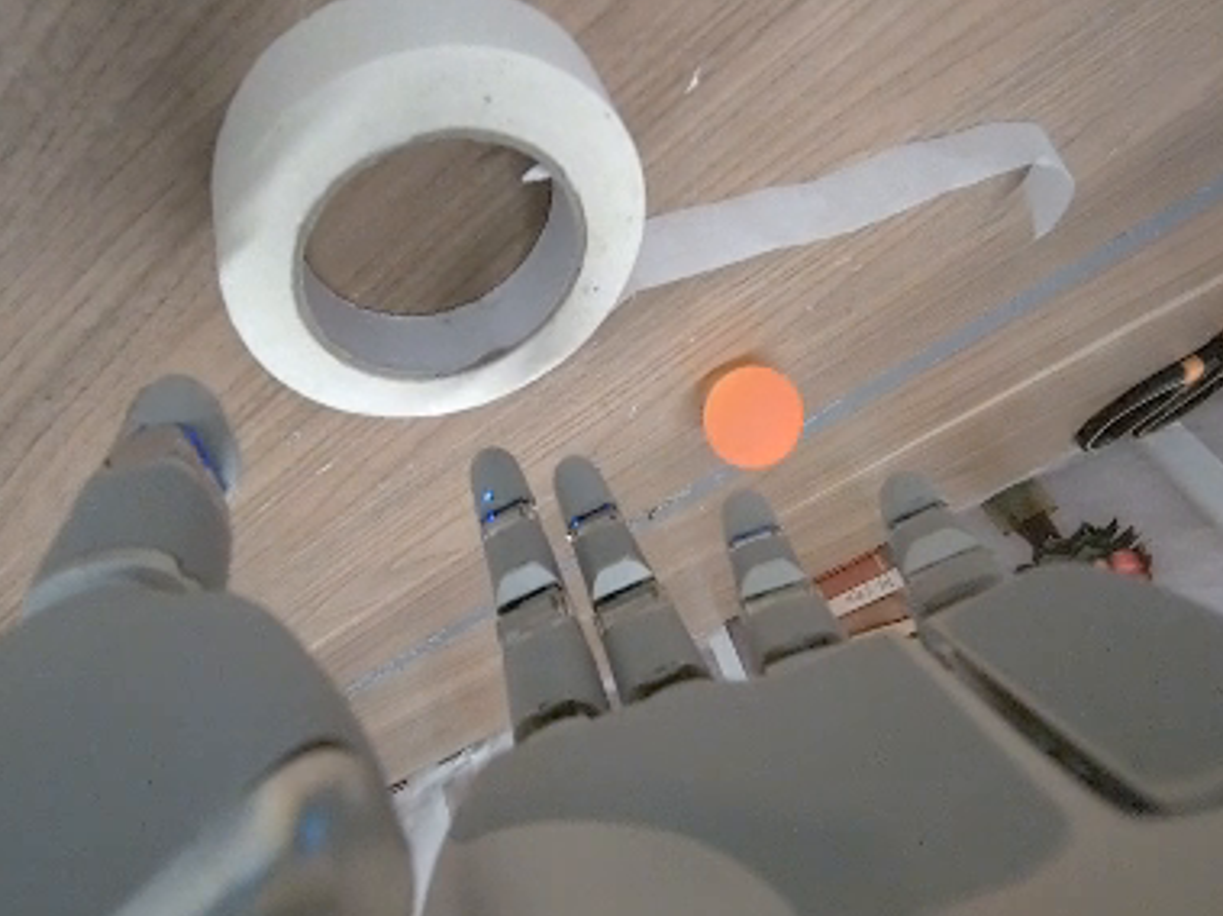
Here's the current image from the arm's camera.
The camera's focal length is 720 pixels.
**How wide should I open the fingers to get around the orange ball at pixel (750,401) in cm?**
4.1 cm

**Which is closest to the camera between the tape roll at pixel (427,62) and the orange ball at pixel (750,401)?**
The tape roll is nearer the lens.

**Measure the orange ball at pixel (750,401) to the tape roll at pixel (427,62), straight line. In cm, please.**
About 20.9 cm apart.

